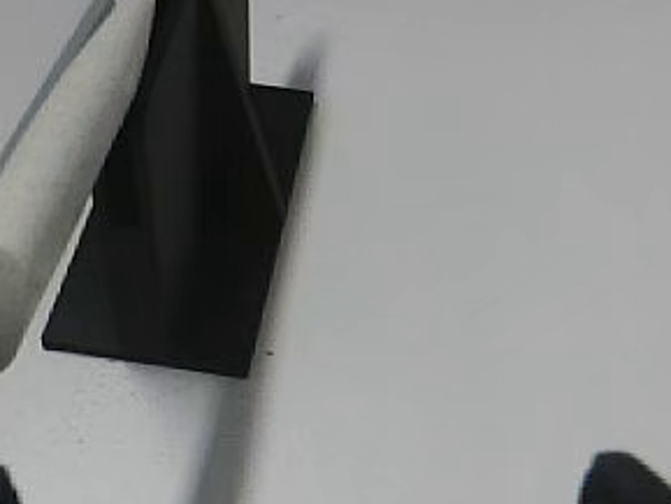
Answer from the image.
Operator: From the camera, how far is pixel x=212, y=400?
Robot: 41.6 cm
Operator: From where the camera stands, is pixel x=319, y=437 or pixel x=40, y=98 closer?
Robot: Pixel x=319, y=437
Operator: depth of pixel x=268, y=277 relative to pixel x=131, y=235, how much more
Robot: 8.1 cm
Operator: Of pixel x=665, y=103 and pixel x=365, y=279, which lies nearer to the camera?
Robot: Pixel x=365, y=279
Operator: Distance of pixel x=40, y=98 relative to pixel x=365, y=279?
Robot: 16.9 cm
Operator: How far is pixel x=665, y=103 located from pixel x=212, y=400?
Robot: 26.0 cm
